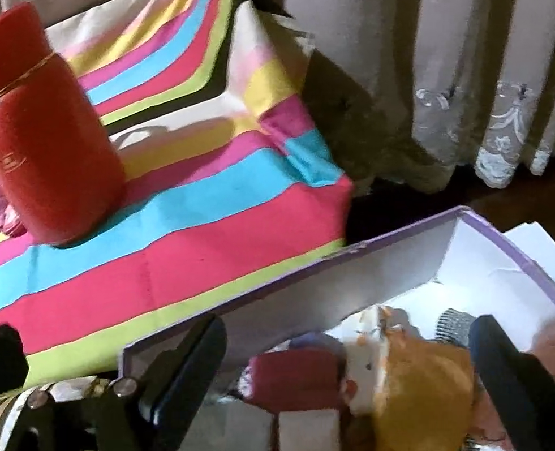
camera range to point (253, 443) - 0.212 m.
point (284, 18) ↔ point (56, 179) distance - 0.312 m.
Euclidean distance point (253, 443) to point (404, 122) - 0.813 m.
greater camera distance (point (110, 398), point (404, 122)) - Point (404, 122).
